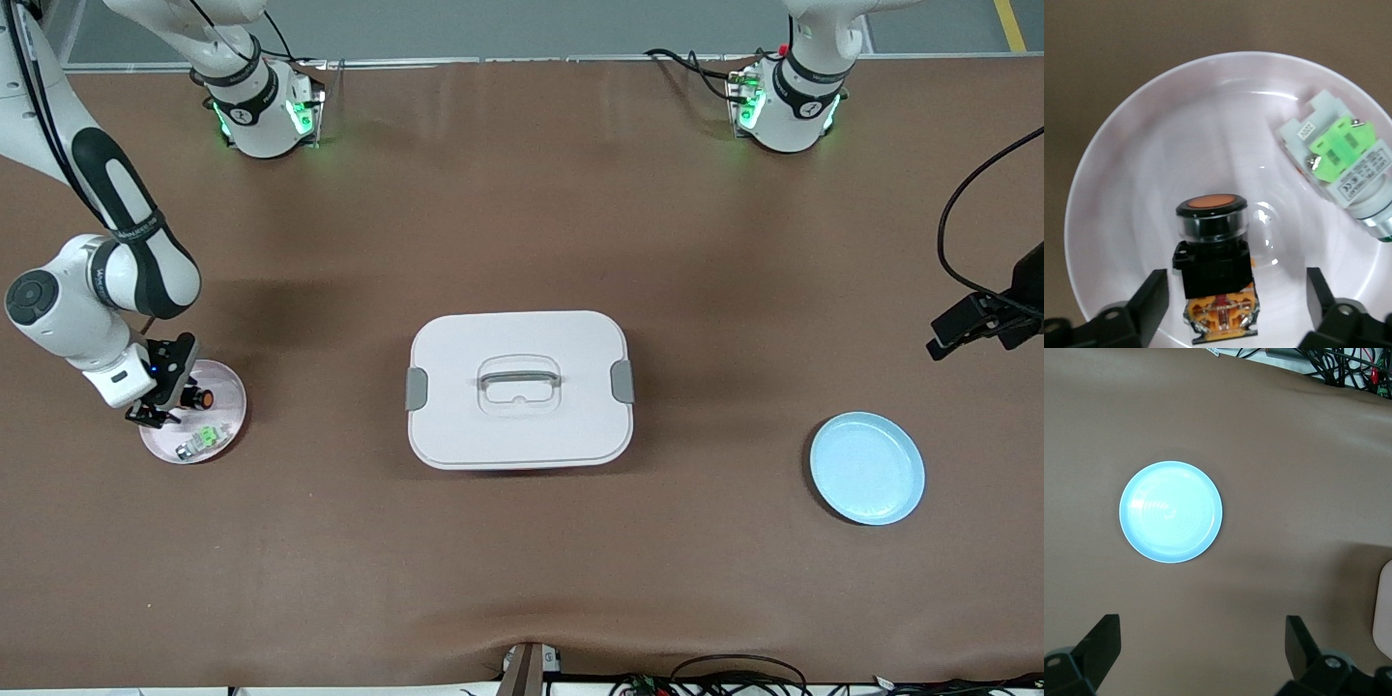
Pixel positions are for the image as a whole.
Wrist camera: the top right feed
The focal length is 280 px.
Image-frame vertical shift to point the fingers at the orange switch at (1212,261): up
lateral gap from the gripper to the pink plate at (1160,160): left: 4 cm
side shift to align with the orange switch at (1212,261): left: 1 cm
